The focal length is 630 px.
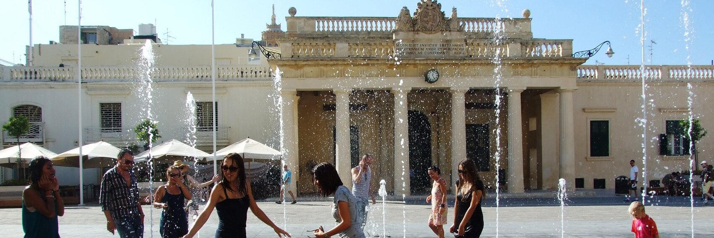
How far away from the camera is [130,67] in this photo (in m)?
25.6

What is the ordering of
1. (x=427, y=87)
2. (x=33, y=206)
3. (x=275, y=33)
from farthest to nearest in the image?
(x=275, y=33) → (x=427, y=87) → (x=33, y=206)

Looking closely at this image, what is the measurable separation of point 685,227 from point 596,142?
13544 mm

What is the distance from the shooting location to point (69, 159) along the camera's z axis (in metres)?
21.0

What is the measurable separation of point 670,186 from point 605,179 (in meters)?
3.02

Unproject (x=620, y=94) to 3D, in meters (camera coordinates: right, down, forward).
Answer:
(10.60, -1.00, 25.27)

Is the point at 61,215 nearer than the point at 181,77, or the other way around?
the point at 61,215

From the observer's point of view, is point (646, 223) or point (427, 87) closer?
point (646, 223)

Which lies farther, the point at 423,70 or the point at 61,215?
the point at 423,70

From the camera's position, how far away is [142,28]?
38.7m

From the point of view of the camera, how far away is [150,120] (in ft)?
80.6

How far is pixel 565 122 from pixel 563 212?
7333 mm

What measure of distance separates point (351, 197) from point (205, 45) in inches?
1034

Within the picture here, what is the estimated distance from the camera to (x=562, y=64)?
73.1 feet

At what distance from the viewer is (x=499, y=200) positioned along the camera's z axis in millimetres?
20641

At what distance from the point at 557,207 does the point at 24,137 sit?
787 inches

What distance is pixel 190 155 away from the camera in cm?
2062

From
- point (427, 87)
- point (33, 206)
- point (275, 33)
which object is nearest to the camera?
point (33, 206)

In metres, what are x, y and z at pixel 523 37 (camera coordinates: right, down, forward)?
(6.47, -3.18, 24.39)

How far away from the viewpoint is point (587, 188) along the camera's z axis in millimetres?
25234

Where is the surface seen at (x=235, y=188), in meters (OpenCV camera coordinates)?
(-1.09, 0.62, 5.61)

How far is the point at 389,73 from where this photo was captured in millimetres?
21922

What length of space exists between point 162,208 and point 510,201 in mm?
14902
